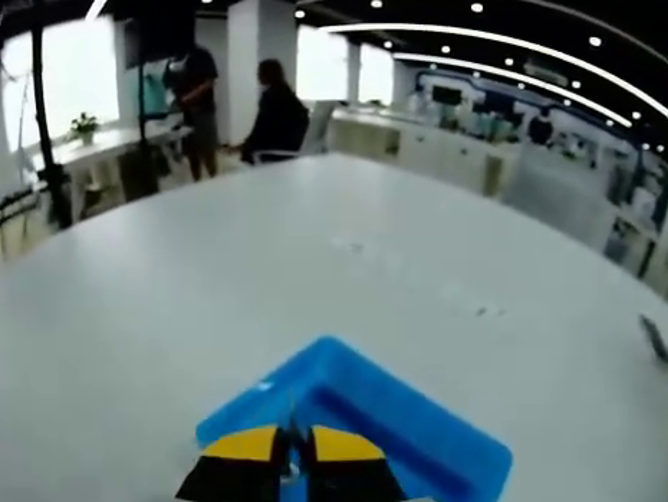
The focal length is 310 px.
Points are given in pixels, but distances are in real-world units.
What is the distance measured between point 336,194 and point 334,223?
15.9 centimetres

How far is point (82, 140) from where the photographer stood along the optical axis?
1.843m

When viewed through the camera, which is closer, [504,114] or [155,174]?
[155,174]

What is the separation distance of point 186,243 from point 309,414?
0.335 metres

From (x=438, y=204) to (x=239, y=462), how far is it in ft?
2.310

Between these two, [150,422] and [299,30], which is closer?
[150,422]

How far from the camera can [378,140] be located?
3.516m

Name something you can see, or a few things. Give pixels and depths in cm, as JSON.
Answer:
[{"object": "container", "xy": [410, 442], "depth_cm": 19.1}]

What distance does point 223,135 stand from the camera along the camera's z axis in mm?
3781

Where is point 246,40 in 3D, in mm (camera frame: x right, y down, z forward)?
(-933, -2551, 2915)

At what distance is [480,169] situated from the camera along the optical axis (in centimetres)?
217.2

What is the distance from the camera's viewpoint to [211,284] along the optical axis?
0.352 m

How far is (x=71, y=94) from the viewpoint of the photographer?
2.157 metres

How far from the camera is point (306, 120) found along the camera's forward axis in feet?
5.762

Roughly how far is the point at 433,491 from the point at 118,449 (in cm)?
24.1

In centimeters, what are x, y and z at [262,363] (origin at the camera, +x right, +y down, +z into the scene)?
(-6.4, 10.2, 25.8)

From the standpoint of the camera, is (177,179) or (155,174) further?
(177,179)

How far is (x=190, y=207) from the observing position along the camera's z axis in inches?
21.98
